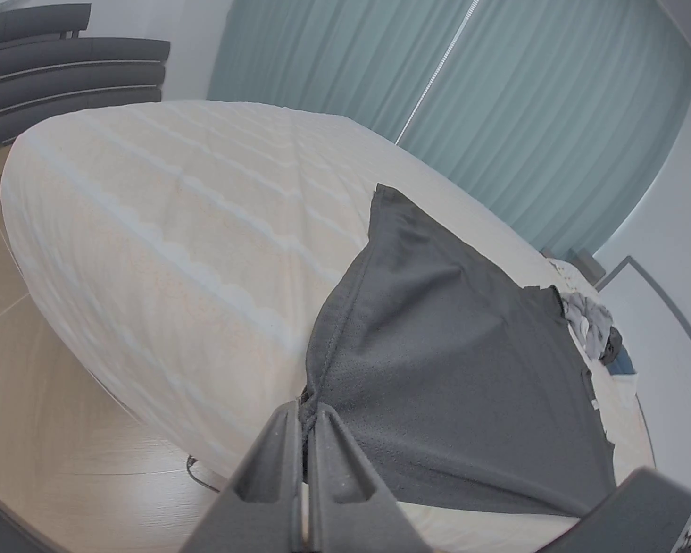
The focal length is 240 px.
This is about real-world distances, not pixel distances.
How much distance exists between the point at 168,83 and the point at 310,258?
2.228m

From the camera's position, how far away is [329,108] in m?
1.514

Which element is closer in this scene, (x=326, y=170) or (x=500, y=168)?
(x=326, y=170)

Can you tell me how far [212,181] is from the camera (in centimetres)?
21.6

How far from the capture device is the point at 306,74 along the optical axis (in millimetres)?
1419

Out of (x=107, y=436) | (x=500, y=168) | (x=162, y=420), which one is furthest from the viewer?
(x=500, y=168)

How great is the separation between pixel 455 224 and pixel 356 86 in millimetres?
1426

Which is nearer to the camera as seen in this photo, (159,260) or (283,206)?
(159,260)

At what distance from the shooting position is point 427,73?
1.252m

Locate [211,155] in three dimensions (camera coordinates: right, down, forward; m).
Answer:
(-0.159, -0.151, 0.252)

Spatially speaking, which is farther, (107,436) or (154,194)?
(107,436)

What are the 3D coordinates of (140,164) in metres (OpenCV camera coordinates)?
(-0.201, -0.116, 0.179)

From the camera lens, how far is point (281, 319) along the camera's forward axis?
5.97 inches

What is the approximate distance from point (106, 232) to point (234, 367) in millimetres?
140

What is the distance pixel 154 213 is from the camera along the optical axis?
0.500 ft

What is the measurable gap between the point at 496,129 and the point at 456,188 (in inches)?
26.50

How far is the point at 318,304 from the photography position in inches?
6.93

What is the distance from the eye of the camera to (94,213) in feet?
0.412

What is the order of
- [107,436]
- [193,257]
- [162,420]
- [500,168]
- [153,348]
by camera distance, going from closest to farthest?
[153,348]
[193,257]
[162,420]
[107,436]
[500,168]

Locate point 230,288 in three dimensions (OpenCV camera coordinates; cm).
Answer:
(-7.5, 0.7, 14.8)

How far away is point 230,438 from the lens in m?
0.139

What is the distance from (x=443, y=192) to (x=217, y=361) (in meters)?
0.878

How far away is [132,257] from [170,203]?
6.5 centimetres
